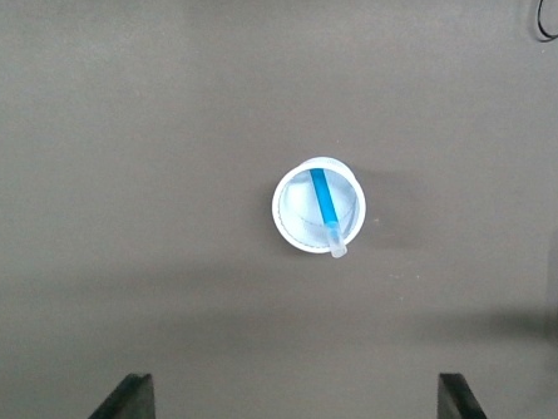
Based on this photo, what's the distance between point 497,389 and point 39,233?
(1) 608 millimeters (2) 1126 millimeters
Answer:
(1) 608 millimeters
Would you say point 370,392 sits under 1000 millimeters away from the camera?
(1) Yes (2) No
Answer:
(1) Yes
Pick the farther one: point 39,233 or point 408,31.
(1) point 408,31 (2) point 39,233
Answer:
(2) point 39,233
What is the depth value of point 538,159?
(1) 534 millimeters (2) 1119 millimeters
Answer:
(1) 534 millimeters
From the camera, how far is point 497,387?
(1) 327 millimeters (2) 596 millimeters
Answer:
(2) 596 millimeters
